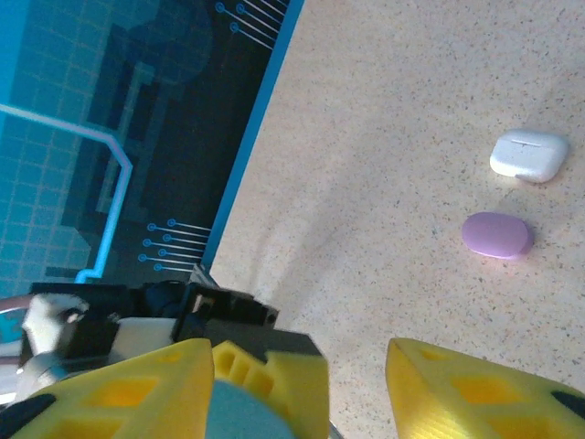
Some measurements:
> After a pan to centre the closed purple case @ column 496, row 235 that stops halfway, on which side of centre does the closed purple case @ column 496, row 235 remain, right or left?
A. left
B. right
B.
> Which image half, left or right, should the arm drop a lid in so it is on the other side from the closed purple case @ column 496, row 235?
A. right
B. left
B.
